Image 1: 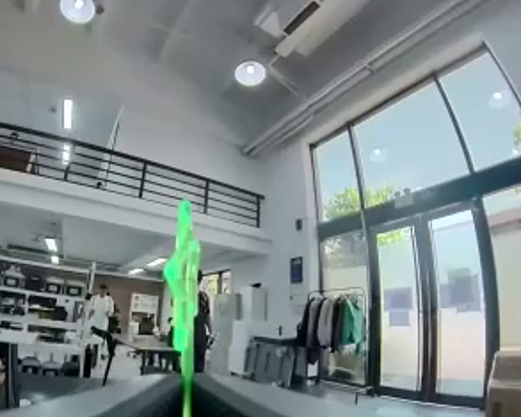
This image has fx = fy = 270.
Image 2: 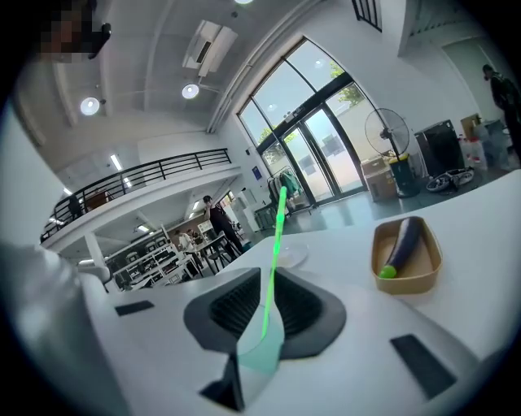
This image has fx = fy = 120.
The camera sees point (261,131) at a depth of 4.0 m.
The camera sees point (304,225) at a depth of 3.0 m.
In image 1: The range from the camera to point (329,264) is 4.9 m.
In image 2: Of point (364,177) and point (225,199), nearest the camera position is point (364,177).
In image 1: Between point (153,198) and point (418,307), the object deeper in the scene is point (153,198).
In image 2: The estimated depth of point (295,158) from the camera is 3.7 m.
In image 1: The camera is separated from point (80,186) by 3.6 m.
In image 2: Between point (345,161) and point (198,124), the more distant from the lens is point (198,124).
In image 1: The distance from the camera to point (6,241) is 4.1 m.
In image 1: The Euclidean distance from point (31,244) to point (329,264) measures 6.3 m.
